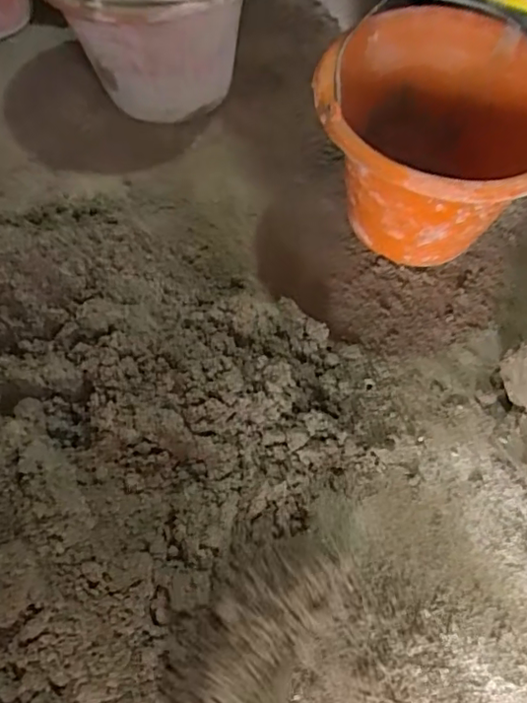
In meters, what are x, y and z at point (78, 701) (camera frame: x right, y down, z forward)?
(-0.132, 0.249, 0.401)

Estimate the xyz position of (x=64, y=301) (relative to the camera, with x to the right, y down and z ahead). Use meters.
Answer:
(-0.187, -0.045, 0.573)

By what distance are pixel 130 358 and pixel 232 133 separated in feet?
1.390

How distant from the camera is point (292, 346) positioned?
1.947 ft

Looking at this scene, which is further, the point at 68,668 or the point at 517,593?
the point at 517,593

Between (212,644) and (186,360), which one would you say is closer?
(212,644)

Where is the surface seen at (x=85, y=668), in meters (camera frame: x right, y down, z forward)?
(-0.129, 0.228, 0.408)

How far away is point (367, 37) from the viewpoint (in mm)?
651

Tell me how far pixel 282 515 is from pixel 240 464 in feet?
0.186

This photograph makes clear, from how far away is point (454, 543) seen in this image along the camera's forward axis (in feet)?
1.657

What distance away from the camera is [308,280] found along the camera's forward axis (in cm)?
69.0

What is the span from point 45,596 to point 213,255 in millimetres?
399

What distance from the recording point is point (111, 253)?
22.37 inches

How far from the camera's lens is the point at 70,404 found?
0.529 metres

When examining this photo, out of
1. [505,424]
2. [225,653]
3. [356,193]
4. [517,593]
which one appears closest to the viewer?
[225,653]

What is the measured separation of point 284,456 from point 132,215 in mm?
348

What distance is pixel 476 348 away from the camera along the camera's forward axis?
0.628m

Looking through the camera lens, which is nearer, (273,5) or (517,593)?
(517,593)

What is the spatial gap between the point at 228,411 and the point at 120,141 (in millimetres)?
502

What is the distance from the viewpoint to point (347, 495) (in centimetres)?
52.7

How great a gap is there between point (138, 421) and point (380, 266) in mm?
343

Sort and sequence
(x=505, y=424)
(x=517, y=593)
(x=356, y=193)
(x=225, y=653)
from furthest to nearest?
(x=356, y=193) > (x=505, y=424) > (x=517, y=593) > (x=225, y=653)

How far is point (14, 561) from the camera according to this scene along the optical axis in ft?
1.321
